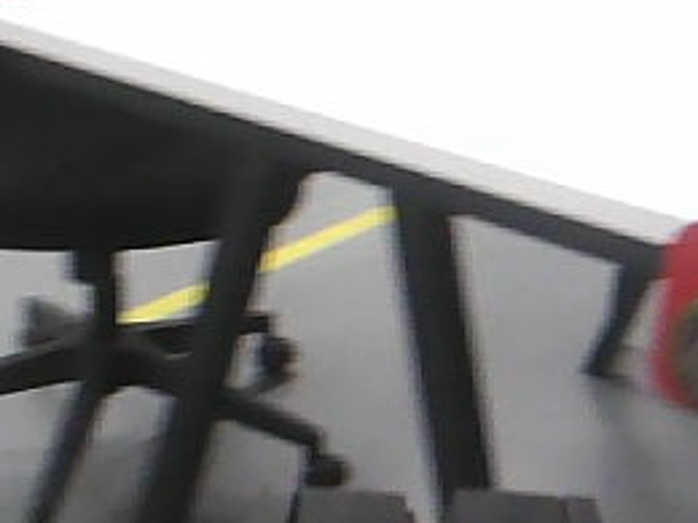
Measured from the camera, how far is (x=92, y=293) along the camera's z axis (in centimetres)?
171.5

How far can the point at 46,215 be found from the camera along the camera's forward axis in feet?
4.783

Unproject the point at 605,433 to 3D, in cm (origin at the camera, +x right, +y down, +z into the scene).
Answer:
(40.3, 27.0, 207.8)

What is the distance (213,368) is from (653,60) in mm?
450

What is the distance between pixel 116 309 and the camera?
5.691ft

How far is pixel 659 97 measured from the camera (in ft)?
2.925

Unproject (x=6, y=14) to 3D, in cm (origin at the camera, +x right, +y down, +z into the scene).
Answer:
(-28.0, -20.2, 111.6)

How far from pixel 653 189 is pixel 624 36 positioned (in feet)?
0.986

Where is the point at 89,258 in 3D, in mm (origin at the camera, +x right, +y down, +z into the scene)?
(-322, -3, 1678)

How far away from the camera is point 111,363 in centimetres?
174.6

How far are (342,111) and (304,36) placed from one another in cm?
17.0

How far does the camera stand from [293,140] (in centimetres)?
89.7

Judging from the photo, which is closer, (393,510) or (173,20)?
(393,510)

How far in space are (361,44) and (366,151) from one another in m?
0.177

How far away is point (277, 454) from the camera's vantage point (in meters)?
1.970

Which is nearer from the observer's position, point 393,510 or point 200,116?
point 393,510

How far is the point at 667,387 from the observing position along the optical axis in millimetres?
601

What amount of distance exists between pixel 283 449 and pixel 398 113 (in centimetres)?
118.8

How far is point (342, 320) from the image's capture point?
2422mm

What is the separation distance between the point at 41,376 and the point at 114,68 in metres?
0.975
